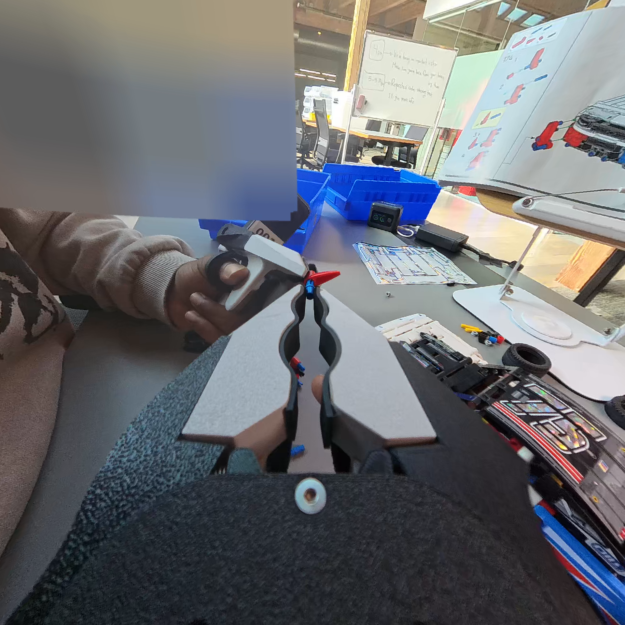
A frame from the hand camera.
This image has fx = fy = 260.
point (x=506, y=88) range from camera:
0.336 m.
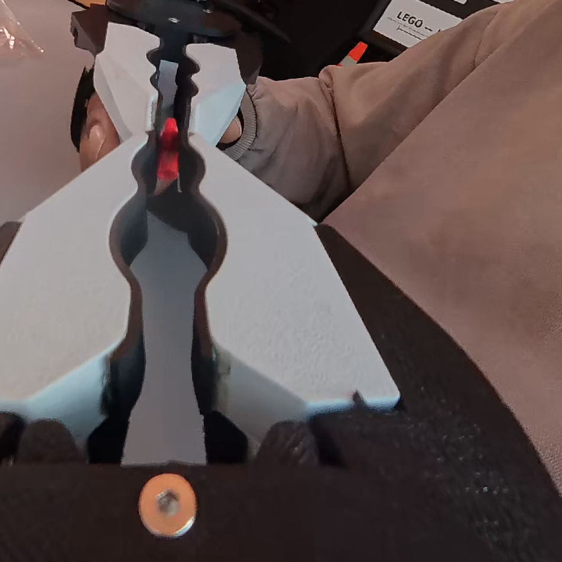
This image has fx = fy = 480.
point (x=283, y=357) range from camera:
0.076 m.
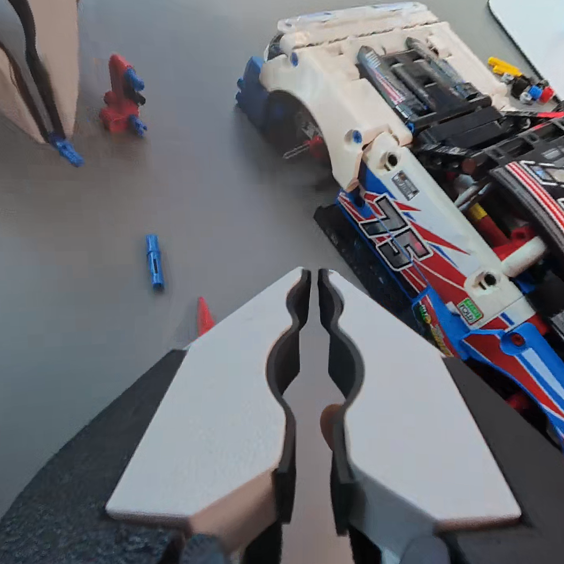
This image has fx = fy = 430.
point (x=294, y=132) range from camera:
0.241 m.
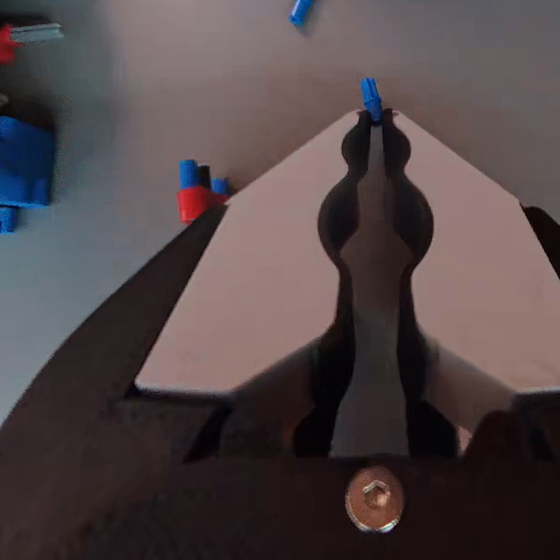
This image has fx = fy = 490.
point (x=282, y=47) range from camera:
0.157 m.
